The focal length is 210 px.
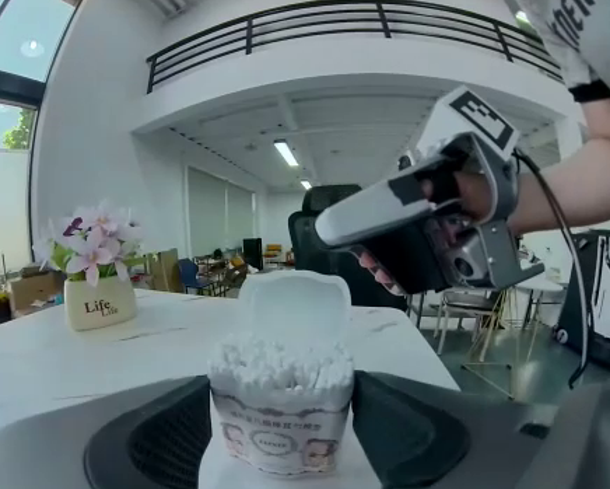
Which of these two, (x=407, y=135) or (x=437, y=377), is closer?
(x=437, y=377)

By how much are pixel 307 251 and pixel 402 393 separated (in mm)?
1071

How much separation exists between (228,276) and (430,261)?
3.52 m

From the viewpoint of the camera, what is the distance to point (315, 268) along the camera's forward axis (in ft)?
3.63

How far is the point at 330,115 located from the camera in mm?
2665

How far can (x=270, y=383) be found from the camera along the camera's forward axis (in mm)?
71

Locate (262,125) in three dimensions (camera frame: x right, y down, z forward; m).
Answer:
(-0.572, -1.709, 2.838)

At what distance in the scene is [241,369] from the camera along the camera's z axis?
74mm

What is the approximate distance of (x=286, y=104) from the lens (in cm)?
223.3

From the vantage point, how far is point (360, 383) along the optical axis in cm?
7.5

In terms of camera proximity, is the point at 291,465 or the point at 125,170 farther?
the point at 125,170

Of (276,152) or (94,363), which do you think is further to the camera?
(276,152)

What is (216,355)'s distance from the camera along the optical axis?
79 millimetres

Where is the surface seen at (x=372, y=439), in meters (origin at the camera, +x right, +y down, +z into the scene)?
(0.029, 0.075, 0.061)

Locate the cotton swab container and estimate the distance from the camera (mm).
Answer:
[279,408], 72 mm

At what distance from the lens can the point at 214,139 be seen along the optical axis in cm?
310.9

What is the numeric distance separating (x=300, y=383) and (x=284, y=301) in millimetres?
35

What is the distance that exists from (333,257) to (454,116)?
985mm
